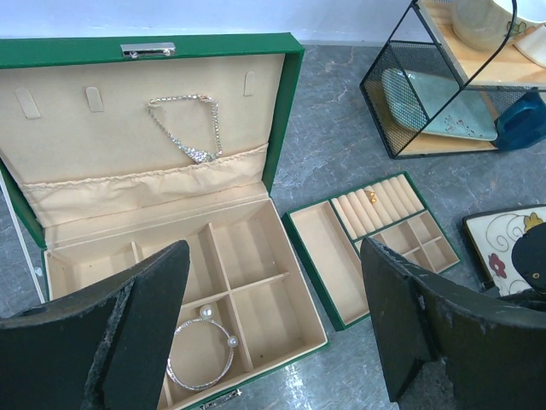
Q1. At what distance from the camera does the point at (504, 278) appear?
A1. Relative to the camera, the point at (504, 278) sits at a depth of 48.9 cm.

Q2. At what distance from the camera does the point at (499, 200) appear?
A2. Relative to the camera, the point at (499, 200) sits at a depth of 57.5 cm.

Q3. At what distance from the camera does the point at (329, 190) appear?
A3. Relative to the camera, the point at (329, 190) sits at a depth of 48.2 cm.

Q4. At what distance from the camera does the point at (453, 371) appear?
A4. Relative to the camera, the point at (453, 371) sits at a depth of 7.1 cm.

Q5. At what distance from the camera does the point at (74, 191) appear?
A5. Relative to the camera, the point at (74, 191) sits at a depth of 28.4 cm.

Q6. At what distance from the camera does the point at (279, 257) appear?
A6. Relative to the camera, the point at (279, 257) sits at a depth of 39.0 cm.

